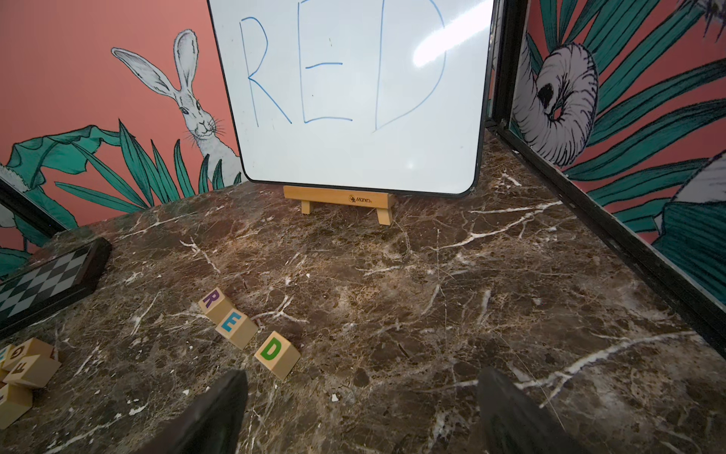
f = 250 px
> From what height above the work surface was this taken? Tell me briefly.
The lens's height over the work surface is 10in.
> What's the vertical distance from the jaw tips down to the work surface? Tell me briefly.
The tool tip's height over the work surface is 7in.
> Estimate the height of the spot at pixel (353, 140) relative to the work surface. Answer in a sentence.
Measured up from the work surface, the spot at pixel (353, 140) is at 4in.
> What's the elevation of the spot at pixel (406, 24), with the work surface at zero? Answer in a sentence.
Relative to the work surface, the height of the spot at pixel (406, 24) is 9in.
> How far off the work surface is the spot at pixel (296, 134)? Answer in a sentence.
Relative to the work surface, the height of the spot at pixel (296, 134) is 5in.
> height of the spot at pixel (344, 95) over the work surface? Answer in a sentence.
Measured up from the work surface, the spot at pixel (344, 95) is at 7in.
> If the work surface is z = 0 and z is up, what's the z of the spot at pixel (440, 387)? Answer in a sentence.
Relative to the work surface, the height of the spot at pixel (440, 387) is 0in.
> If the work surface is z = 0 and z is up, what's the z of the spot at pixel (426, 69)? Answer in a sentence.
Relative to the work surface, the height of the spot at pixel (426, 69) is 7in.
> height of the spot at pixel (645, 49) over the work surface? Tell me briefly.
The spot at pixel (645, 49) is 5in above the work surface.
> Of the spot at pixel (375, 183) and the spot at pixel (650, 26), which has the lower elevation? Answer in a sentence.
Of the spot at pixel (375, 183) and the spot at pixel (650, 26), the spot at pixel (375, 183) is lower.
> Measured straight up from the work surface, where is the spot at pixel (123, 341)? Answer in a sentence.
Measured up from the work surface, the spot at pixel (123, 341) is at 0in.
